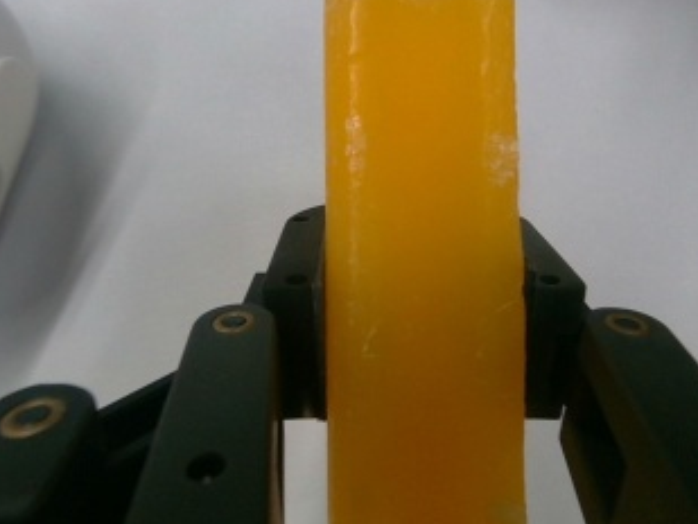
1. How far from the camera would you say the surface at x=662, y=152 is?
A: 7 inches
B: 2 inches
C: 4 inches
A
2. So how far away from us is the surface at x=608, y=134 in this picture?
A: 7 inches
B: 11 inches
C: 5 inches
A
3. For this image, determine the depth of the surface at x=414, y=504.
A: 6 inches
B: 3 inches
B
4. Say the depth of the surface at x=590, y=493.
A: 4 inches
B: 2 inches
C: 3 inches
D: 7 inches
C
5. The surface at x=516, y=367 — depth?
A: 12 inches
B: 6 inches
C: 3 inches
C
6. Estimate the distance between the camera and the surface at x=633, y=226.
A: 2 inches
B: 7 inches
C: 13 inches
D: 4 inches
B
